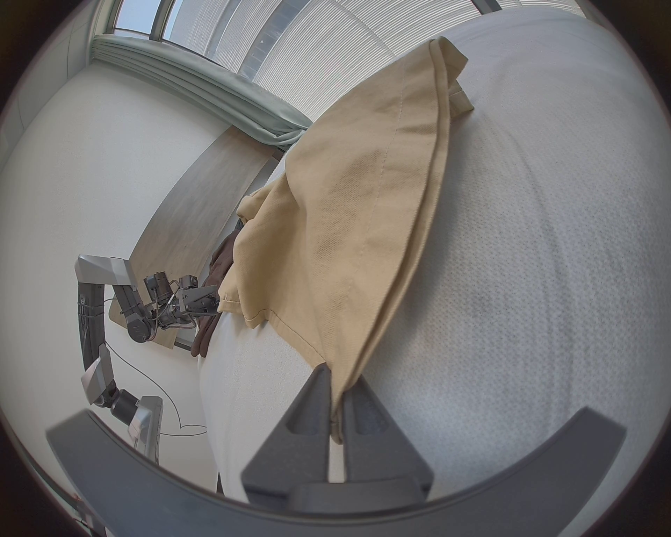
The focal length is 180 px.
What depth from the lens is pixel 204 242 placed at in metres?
0.857

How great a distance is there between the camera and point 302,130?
1051 millimetres

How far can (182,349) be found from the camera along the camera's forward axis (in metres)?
0.751

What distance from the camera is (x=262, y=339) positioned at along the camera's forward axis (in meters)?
0.175

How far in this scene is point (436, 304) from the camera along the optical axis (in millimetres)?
66

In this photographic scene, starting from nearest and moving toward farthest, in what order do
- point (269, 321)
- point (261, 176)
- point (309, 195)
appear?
point (309, 195) → point (269, 321) → point (261, 176)

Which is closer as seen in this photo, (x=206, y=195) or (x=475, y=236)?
(x=475, y=236)

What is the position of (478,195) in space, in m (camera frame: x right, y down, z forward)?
(0.066, -0.034, 0.066)

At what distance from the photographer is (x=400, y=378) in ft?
0.209

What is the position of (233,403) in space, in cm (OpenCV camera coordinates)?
(-12.0, 15.8, 16.6)

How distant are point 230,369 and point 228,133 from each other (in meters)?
1.478

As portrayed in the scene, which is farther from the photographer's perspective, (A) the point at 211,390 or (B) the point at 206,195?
(B) the point at 206,195

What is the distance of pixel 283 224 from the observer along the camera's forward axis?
0.480ft

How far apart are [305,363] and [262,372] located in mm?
67

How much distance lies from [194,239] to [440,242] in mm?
1114

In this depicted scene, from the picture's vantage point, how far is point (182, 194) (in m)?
0.798

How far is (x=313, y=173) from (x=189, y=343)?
108.6cm

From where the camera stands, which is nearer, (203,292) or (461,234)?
(461,234)

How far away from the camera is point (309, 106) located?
0.970 m

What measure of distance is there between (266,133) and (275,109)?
0.172 metres

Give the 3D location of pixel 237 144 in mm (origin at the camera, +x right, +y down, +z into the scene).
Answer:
(-683, -878, 1016)

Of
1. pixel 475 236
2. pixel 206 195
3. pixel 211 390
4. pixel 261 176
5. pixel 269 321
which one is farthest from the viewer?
pixel 261 176
